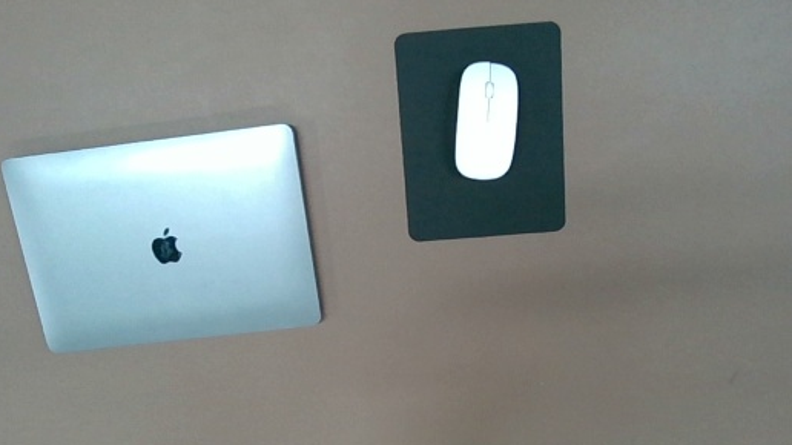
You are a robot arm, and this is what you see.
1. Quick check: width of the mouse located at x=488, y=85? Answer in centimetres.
5.9 cm or so.
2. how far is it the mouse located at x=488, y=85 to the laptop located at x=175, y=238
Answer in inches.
I get 14.0 in.
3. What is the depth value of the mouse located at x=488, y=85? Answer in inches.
The camera is 22.4 in from the mouse located at x=488, y=85.
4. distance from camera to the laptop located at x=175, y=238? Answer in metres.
The camera is 0.623 m from the laptop located at x=175, y=238.
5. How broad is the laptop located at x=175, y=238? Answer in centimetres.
Best guess: 21.2 cm.
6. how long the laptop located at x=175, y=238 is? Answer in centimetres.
around 30.9 cm
